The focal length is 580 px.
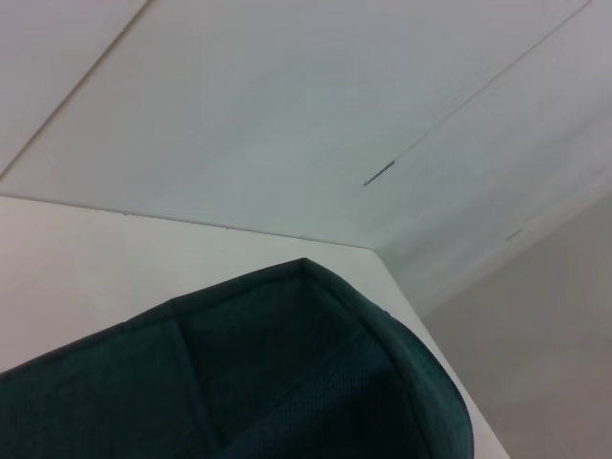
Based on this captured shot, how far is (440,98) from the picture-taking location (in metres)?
0.538

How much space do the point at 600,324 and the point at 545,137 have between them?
74.6 centimetres

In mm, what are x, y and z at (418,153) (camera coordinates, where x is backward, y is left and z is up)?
(-620, -126, 84)

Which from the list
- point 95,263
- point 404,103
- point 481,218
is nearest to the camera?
point 95,263

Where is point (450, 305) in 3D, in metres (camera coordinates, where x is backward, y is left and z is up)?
(-1.517, -0.391, -0.191)

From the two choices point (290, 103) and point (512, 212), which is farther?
point (512, 212)

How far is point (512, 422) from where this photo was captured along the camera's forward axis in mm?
1397

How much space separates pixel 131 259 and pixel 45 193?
0.253 feet

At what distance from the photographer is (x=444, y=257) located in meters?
1.089

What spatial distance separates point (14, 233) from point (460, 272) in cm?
105.4

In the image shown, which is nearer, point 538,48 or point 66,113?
point 66,113

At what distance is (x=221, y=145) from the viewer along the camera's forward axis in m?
0.436

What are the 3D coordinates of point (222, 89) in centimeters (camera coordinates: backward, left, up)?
(-38.2, 5.1, 9.3)

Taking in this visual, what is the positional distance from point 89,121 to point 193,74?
0.225 ft

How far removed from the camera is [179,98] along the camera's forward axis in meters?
0.370

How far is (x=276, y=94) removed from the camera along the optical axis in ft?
1.355

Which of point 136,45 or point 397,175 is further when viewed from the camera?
point 397,175

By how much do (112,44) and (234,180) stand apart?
190 millimetres

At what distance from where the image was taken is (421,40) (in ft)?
1.456

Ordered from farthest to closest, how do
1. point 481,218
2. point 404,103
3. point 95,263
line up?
point 481,218
point 404,103
point 95,263

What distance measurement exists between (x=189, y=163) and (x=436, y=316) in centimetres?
121.1

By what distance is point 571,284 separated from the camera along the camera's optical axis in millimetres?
1380

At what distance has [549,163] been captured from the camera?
880 mm
